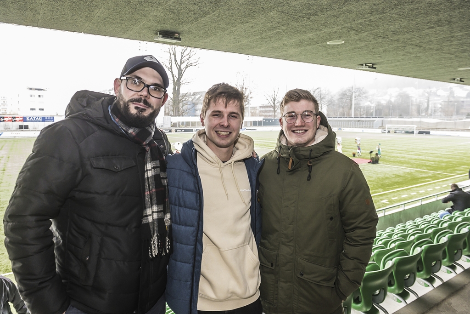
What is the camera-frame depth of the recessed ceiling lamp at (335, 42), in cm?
433.6
